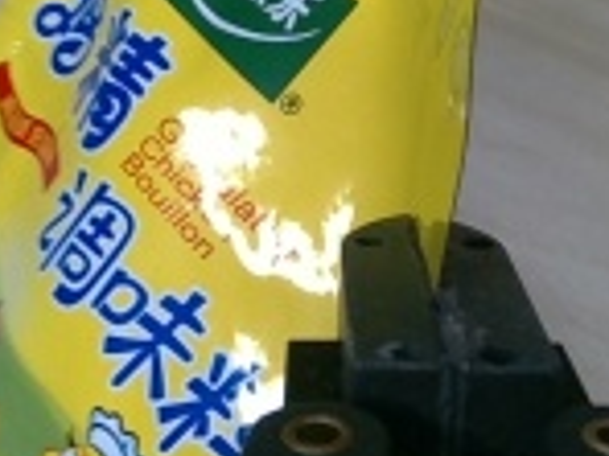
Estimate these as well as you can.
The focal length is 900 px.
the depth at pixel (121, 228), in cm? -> 13.2 cm or so.
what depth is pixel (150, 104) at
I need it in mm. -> 137 mm.
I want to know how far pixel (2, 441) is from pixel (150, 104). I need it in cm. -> Approximately 5.6 cm.
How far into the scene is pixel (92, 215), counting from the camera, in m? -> I'd estimate 0.136 m.
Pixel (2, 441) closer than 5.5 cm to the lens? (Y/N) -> N.
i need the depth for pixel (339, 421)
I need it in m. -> I'd estimate 0.074 m.
